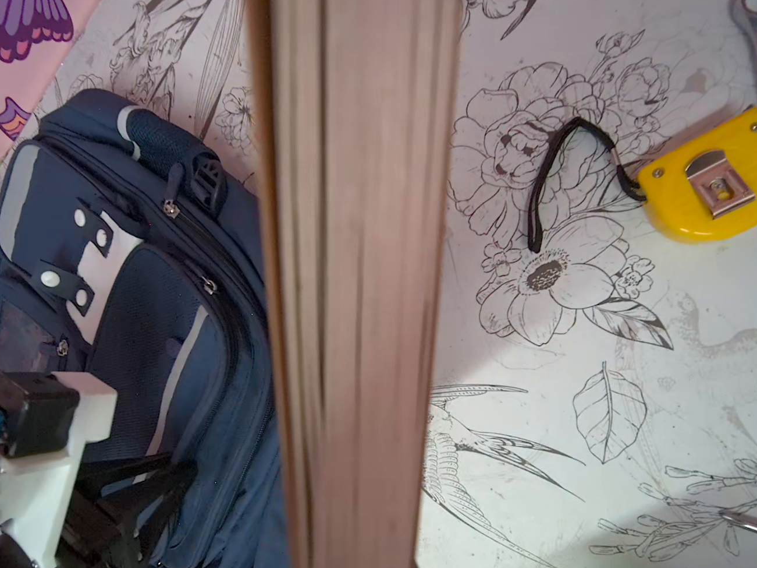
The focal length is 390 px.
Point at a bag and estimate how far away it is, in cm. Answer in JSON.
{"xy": [128, 290], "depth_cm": 31.9}
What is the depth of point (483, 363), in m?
0.281
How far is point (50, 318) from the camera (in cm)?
39.2
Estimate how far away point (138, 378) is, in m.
0.314
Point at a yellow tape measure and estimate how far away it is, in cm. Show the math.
Position in the image: (718, 183)
Edge pixels: (692, 140), (742, 232)
Apparent span = √((742 − 692)² + (232 − 140)²) = 105 px
Physical span ≈ 5.3 cm
Distance from the camera = focal length × physical span / apparent span = 390 × 5.3 / 105 = 19.7 cm
